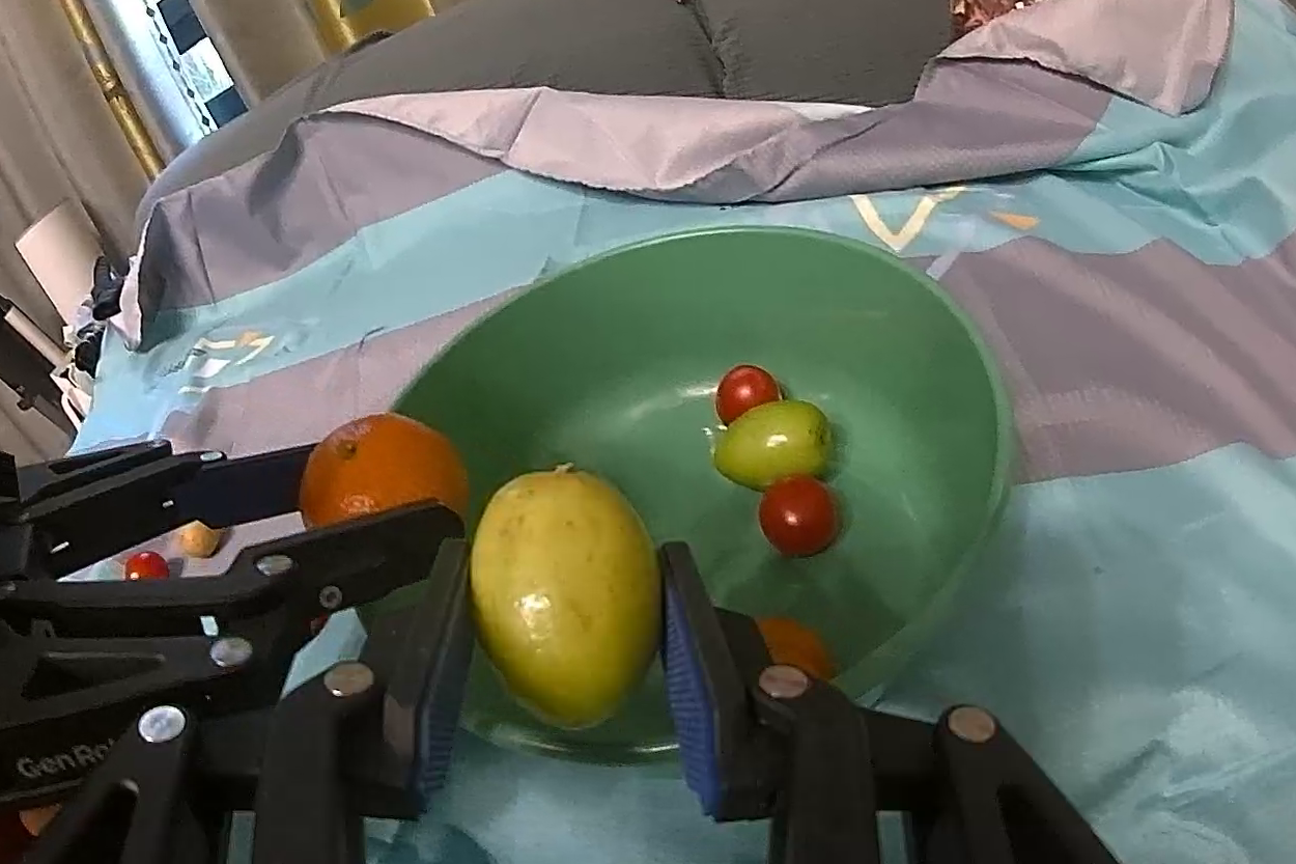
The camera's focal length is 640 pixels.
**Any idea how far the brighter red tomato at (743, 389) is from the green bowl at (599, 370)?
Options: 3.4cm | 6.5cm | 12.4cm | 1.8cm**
6.5cm

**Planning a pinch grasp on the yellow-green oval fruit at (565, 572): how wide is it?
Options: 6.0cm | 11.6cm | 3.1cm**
3.1cm

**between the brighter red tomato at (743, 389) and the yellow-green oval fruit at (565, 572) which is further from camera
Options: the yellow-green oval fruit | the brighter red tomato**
the brighter red tomato

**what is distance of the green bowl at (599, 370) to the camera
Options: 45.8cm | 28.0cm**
28.0cm

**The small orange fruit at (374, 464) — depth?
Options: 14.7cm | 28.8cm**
14.7cm

